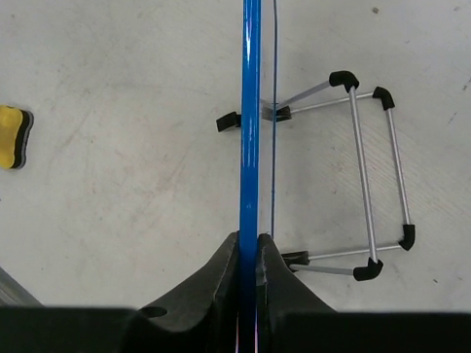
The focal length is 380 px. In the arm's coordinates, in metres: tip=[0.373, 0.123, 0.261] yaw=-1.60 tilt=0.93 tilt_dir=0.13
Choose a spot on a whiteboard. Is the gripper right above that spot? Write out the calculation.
Whiteboard: at (250, 105)
Spot straight below the gripper: (310, 220)
Gap right in the picture ≈ 0.006 m (measured parallel to the ground, though from here the point appears left of the landing spot)
Gap up in the picture ≈ 0.046 m
Picture right, in the arm's axes = (cos(yaw), sin(yaw)) = (cos(-1.60), sin(-1.60)) = (-0.029, -1.000)
Picture up, in the arm's axes = (-sin(yaw), cos(yaw)) = (1.000, -0.029)
Move = gap right × picture right + gap up × picture up = 0.006 × (-0.029, -1.000) + 0.046 × (1.000, -0.029) = (0.046, -0.007) m
Target = tip + move = (0.373, 0.123) + (0.046, -0.007) = (0.419, 0.116) m
Length of the move = √(0.046² + (-0.007)²) = 0.047 m
Lined up (within 0.02 m)? 0.047 ≥ 0.02, so no
